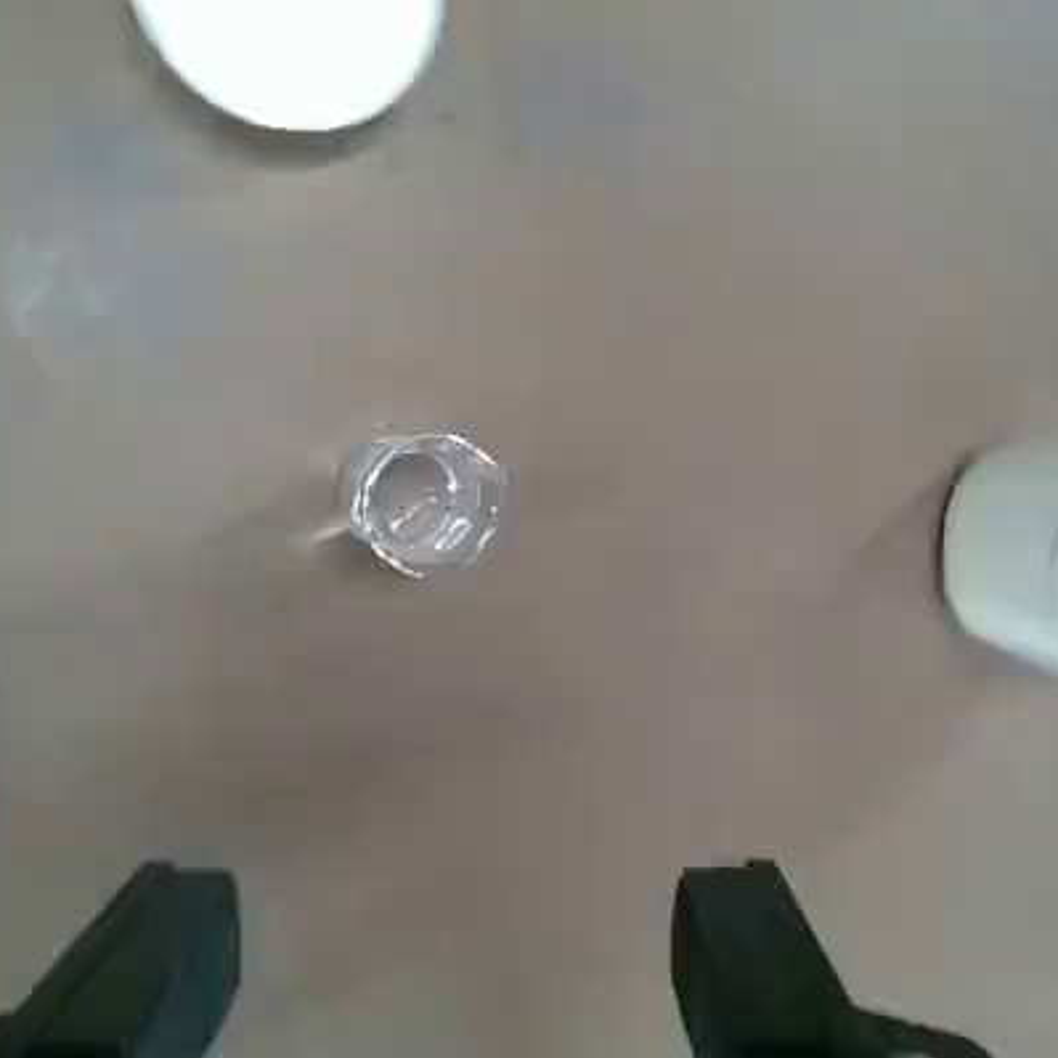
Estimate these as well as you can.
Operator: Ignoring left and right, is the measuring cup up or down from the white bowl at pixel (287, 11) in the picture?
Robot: Down
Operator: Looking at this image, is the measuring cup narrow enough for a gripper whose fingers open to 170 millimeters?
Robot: Yes
